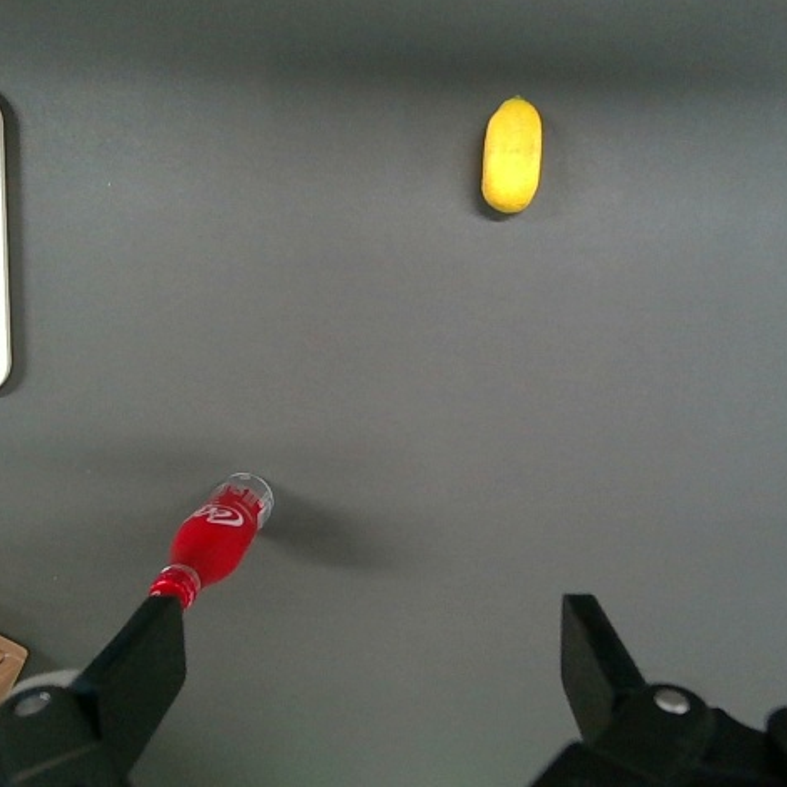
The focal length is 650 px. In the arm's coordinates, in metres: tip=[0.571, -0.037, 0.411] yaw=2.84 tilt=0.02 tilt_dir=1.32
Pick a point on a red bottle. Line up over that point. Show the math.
Red bottle: pixel (214, 537)
Going straight down, the gripper lands at: (396, 373)
Gap right in the picture ≈ -0.135 m
Gap up in the picture ≈ -0.102 m
Picture right, in the arm's axes = (cos(yaw), sin(yaw)) = (cos(2.84), sin(2.84)) = (-0.955, 0.297)
Picture up, in the arm's axes = (-sin(yaw), cos(yaw)) = (-0.297, -0.955)
Move = gap right * picture right + gap up * picture up = -0.135 * (-0.955, 0.297) + (-0.102) * (-0.297, -0.955) = (0.159, 0.057) m
Target = tip + move = (0.571, -0.037) + (0.159, 0.057) = (0.730, 0.020) m
Length of the move = sqrt(0.159^2 + 0.057^2) = 0.169 m
Already lined up (within 0.02 m)? 0.169 >= 0.02, so no
